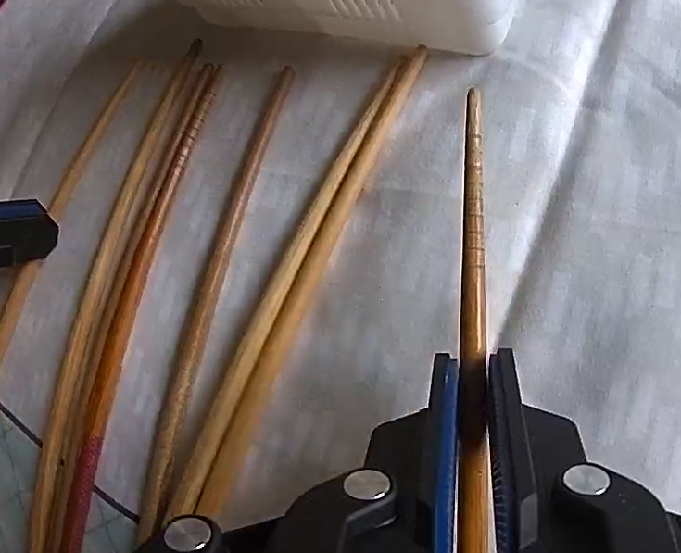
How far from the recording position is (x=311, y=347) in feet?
0.55

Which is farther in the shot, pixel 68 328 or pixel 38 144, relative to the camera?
pixel 38 144

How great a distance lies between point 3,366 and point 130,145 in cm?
11.7

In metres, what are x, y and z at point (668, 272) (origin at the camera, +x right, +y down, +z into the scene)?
(0.086, 0.000, 0.133)

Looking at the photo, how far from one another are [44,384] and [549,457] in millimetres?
204

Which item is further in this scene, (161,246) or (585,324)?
(161,246)

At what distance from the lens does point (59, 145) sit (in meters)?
0.25

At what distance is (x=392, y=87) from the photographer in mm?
178

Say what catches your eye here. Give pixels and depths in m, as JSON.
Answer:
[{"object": "loose chopsticks", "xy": [209, 293], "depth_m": 0.184}, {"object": "outermost pale stick", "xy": [6, 330], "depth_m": 0.228}]

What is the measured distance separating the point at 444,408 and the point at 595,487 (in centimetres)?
3.4

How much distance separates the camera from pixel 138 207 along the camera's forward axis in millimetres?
212

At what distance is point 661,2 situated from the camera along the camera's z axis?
150mm

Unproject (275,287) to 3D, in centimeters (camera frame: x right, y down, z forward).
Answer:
(-2.0, 0.3, 17.2)

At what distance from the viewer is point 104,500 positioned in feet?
0.62

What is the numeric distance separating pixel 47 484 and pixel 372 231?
16.5cm

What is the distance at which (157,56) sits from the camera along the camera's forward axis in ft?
0.76

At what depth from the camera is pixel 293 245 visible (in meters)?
0.17

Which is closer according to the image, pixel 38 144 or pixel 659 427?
pixel 659 427
